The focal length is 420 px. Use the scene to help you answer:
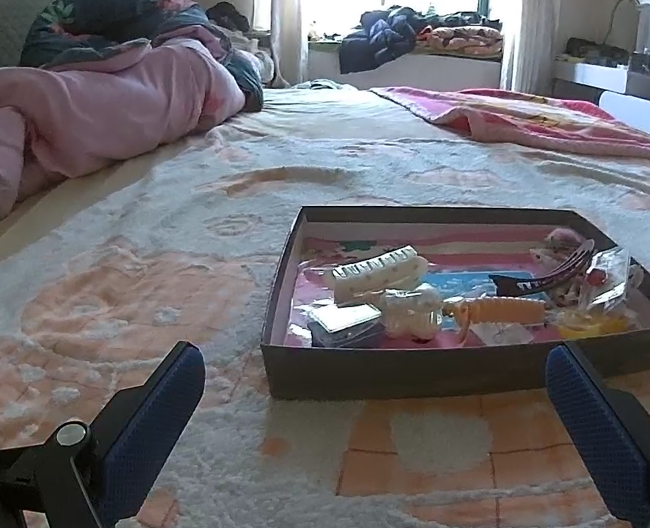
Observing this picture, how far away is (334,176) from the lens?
61.6 cm

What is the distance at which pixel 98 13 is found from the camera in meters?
0.956

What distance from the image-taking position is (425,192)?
0.566 meters

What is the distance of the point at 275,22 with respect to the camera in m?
2.346

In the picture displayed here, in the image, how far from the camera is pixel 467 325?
10.53 inches

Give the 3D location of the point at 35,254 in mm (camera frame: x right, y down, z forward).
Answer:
(-338, -4, 407)

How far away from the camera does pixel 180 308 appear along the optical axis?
332mm

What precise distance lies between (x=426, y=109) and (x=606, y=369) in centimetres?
110.5

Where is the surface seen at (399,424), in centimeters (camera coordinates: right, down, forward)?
(4.0, 9.0, 22.2)

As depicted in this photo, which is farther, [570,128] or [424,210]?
[570,128]

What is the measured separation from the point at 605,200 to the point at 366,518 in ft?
1.989

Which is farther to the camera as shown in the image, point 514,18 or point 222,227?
point 514,18

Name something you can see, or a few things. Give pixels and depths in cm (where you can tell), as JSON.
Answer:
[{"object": "pink blanket", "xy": [545, 117]}, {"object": "shallow dark box", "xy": [441, 379], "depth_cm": 22.9}, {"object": "orange clip", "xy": [500, 310], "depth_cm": 27.0}, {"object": "pink quilt", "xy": [31, 117], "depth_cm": 55.8}, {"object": "black comb clip", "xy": [537, 279]}]

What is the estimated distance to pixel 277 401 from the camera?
0.241m

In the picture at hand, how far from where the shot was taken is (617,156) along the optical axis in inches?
31.58

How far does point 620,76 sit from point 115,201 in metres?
2.561

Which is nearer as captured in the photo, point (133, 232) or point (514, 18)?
point (133, 232)

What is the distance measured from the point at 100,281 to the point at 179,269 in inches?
3.25
